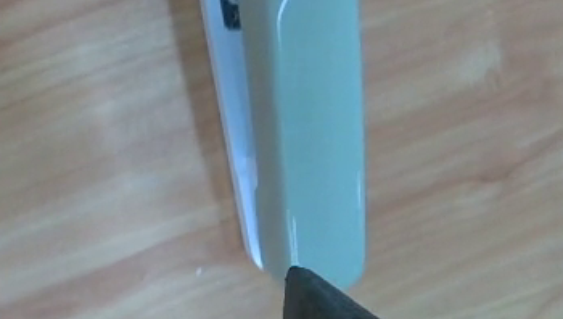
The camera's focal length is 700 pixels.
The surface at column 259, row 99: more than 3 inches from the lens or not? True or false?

True

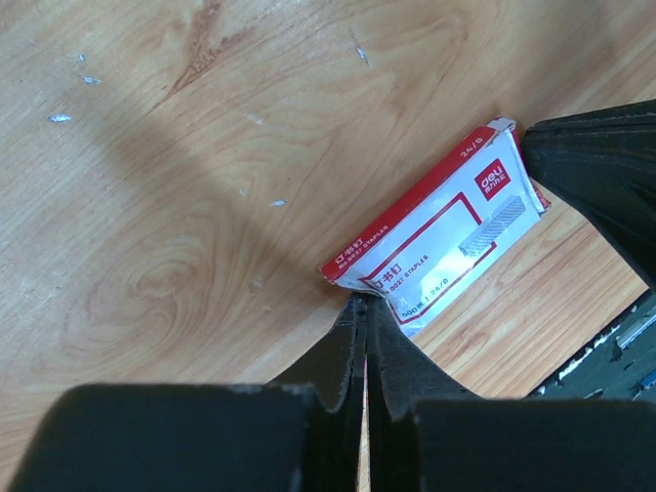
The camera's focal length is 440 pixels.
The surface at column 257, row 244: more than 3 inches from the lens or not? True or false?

True

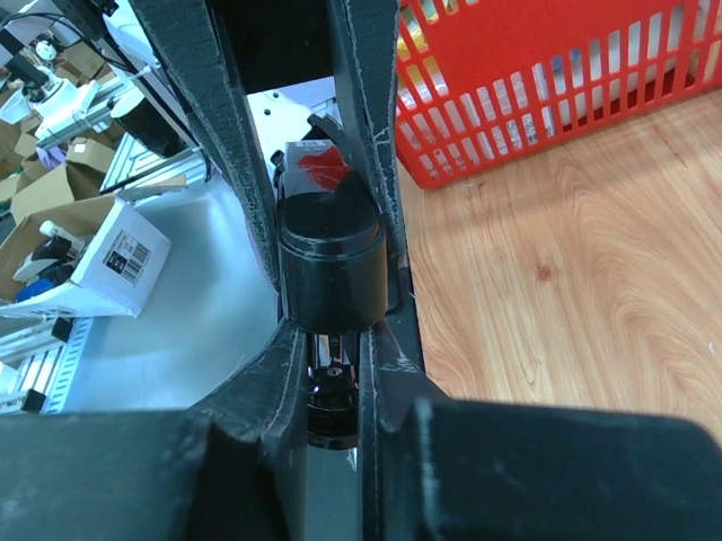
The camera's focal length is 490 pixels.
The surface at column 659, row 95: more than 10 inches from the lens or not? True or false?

True

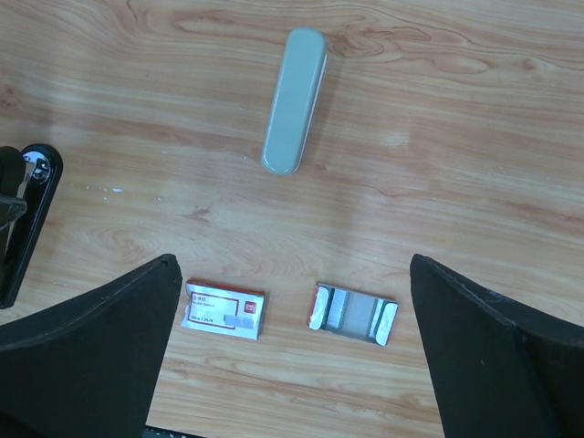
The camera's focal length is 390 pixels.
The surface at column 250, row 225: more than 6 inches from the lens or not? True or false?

True

